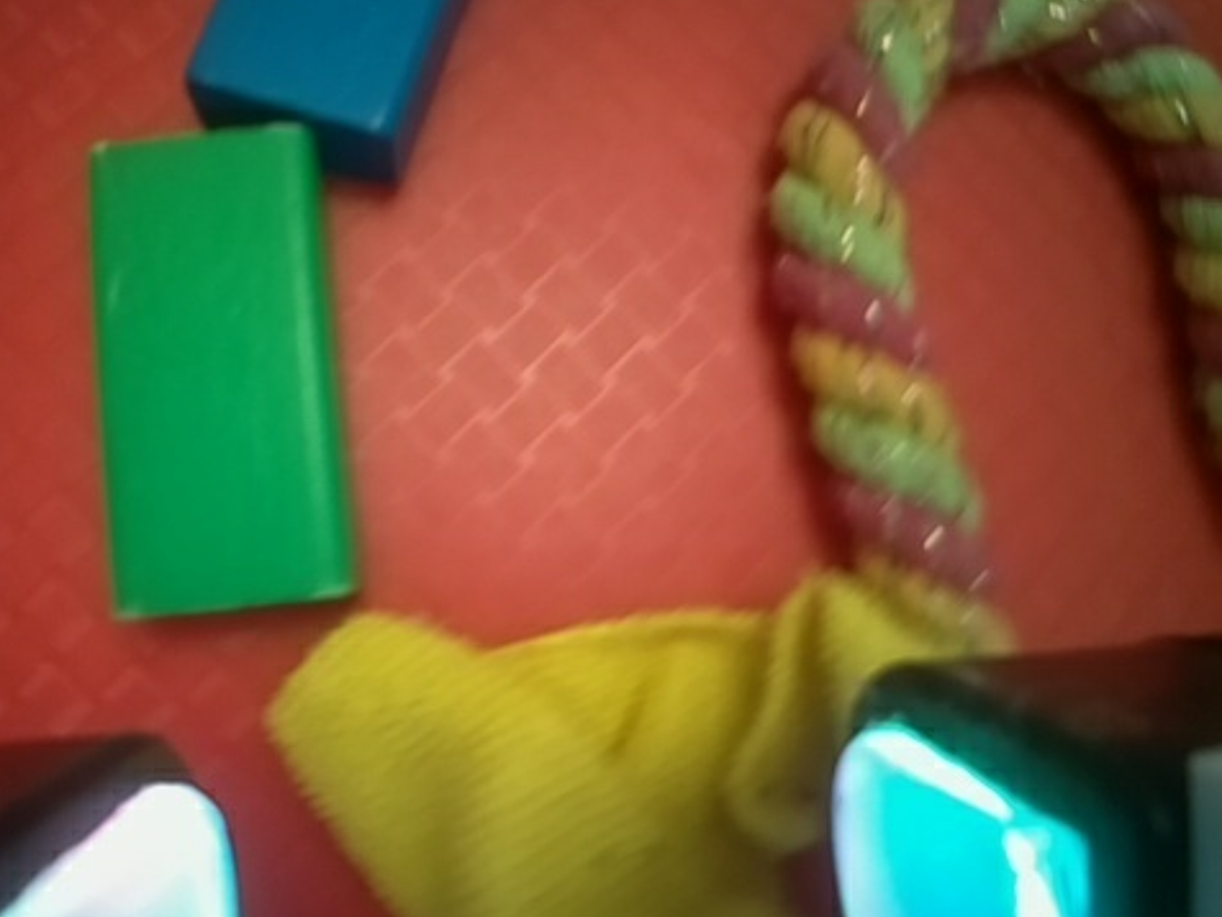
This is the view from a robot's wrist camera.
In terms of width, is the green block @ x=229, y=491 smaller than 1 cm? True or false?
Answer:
false
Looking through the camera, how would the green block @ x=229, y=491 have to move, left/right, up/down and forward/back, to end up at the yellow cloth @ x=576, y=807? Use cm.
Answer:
right 4.0, down 3.4, back 0.8
